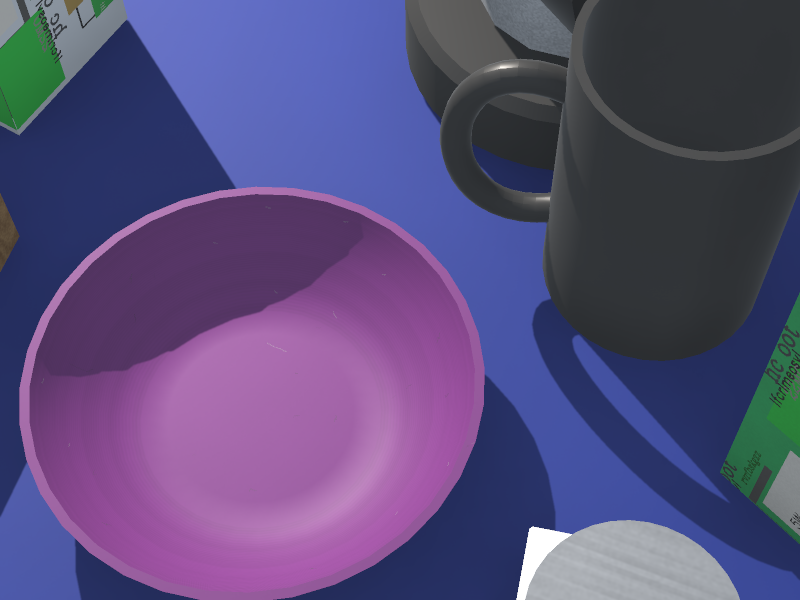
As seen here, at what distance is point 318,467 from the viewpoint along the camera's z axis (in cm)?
45.0

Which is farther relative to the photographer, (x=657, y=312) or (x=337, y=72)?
(x=337, y=72)

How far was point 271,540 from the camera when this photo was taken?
435mm

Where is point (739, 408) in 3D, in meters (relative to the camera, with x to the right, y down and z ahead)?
(0.110, 0.035, 0.463)

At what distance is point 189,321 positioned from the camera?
47.6 cm

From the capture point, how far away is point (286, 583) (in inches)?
16.11

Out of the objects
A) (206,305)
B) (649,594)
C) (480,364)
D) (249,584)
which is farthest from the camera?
(206,305)

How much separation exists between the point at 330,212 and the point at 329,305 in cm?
3.1

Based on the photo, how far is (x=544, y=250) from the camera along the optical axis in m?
0.485

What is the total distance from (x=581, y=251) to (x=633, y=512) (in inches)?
3.28

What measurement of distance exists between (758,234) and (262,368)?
0.538 feet

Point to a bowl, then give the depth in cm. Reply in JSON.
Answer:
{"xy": [251, 394], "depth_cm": 46.4}

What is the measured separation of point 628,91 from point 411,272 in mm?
91

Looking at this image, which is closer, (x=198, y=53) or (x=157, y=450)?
(x=157, y=450)

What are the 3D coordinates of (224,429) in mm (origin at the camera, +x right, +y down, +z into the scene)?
(-56, 42, 458)

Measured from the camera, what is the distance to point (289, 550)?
43.0cm

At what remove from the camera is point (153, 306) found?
0.472 metres

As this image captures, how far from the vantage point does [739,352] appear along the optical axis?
0.474m
